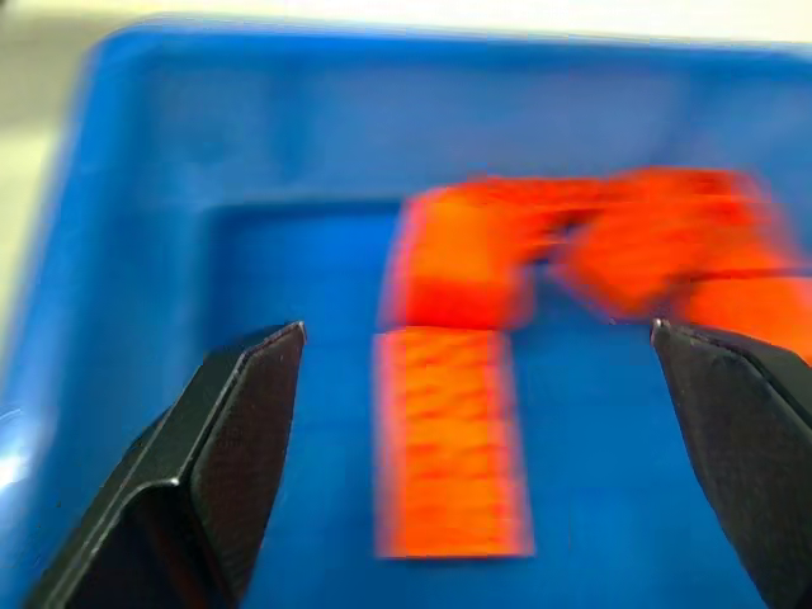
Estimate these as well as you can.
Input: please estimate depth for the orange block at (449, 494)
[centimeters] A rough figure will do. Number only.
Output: 13
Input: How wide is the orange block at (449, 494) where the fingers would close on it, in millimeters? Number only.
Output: 42
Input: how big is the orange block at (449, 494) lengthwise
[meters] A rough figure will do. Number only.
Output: 0.06
